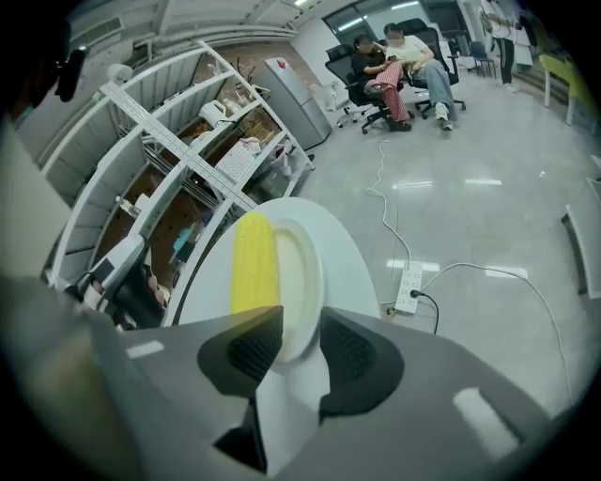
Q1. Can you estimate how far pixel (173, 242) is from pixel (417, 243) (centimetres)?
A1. 192.4 cm

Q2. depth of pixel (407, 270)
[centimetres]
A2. 56.6 cm

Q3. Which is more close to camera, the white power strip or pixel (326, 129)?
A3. the white power strip

